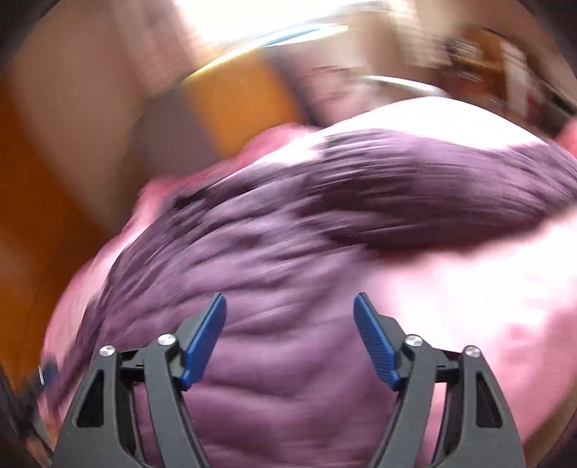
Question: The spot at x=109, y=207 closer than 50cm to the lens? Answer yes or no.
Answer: No

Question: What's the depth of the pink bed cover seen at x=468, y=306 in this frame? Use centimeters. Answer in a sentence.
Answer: The pink bed cover seen at x=468, y=306 appears at a camera distance of 12.4cm.

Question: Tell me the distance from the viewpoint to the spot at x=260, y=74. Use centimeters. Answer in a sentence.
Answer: Measured from the camera, the spot at x=260, y=74 is 76.7cm away.

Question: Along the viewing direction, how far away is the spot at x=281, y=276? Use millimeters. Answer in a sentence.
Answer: The distance between the lens and the spot at x=281, y=276 is 192mm.

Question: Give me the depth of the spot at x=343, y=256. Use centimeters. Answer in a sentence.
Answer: The distance from the camera to the spot at x=343, y=256 is 19.3cm.

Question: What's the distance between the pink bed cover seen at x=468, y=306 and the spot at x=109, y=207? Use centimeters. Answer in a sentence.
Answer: The distance from the pink bed cover seen at x=468, y=306 to the spot at x=109, y=207 is 176.8cm.

